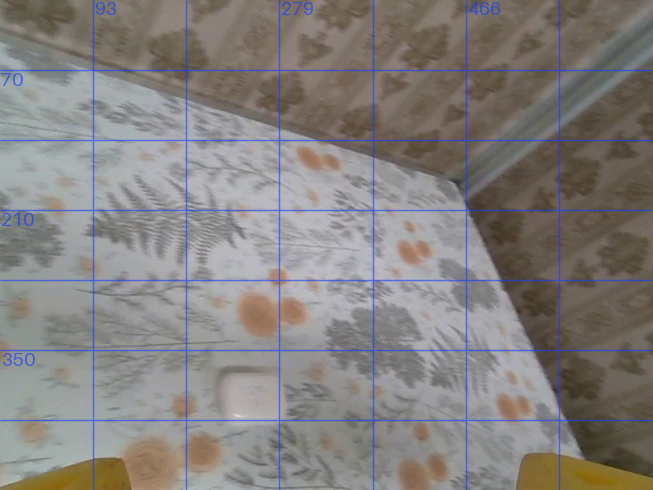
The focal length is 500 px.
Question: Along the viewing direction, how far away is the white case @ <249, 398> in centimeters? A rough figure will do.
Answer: 40 cm

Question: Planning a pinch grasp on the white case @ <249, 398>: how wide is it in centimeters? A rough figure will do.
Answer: 6 cm

